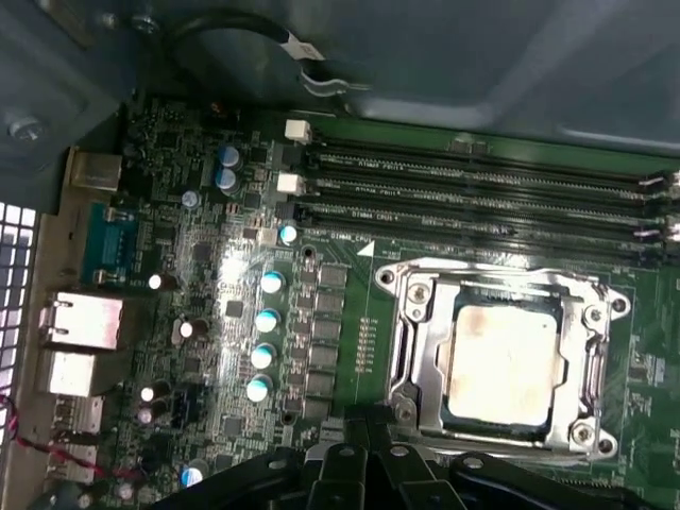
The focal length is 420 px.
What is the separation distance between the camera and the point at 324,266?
0.554 ft

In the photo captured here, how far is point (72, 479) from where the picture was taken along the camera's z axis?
153 mm

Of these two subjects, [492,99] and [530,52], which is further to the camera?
[492,99]

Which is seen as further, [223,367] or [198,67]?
[223,367]

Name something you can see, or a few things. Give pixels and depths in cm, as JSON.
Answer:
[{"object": "motherboard", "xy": [213, 319], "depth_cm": 17.1}, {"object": "cpu", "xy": [503, 363], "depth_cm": 16.2}]

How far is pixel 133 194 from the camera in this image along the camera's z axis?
160mm

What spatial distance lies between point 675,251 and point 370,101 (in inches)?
5.12

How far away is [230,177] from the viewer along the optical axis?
165mm

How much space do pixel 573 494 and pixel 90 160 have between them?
17.4 cm

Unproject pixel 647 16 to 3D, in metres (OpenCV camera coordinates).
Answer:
(0.073, -0.058, 0.099)

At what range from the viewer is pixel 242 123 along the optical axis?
0.175 m

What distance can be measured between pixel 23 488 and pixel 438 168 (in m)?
0.189

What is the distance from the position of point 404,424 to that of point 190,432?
85mm

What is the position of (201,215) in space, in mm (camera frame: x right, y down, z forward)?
(-56, -19, 173)

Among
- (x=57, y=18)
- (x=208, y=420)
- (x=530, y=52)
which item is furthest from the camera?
(x=208, y=420)

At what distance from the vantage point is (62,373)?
5.56 inches

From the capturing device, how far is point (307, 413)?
165mm

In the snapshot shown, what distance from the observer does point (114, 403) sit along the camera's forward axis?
0.527 ft
